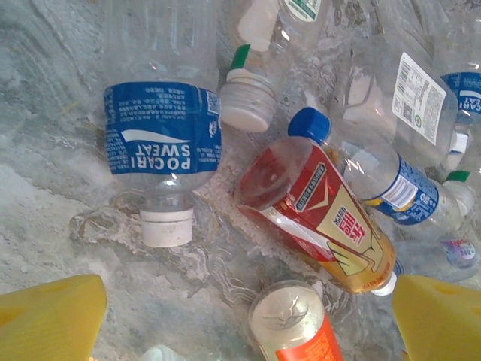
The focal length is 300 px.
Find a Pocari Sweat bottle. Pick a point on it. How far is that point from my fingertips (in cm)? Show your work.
Where the fingertips would meet: pixel (248, 291), depth ≈ 9.3 cm
Pocari Sweat bottle: pixel (162, 133), depth ≈ 14.8 cm
Ahead = object depth - fingertip depth = 14.8 - 9.3 = 5.5 cm
Right of the fingertips ≈ -4.2 cm
Down from the fingertips ≈ -5.9 cm
Total distance = √(ahead² + right² + down²) = √(5.5² + (-4.2)² + (-5.9)²) = 9.1 cm
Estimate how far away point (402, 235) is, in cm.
36.5
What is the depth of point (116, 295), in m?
0.195
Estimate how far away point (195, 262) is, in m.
0.224
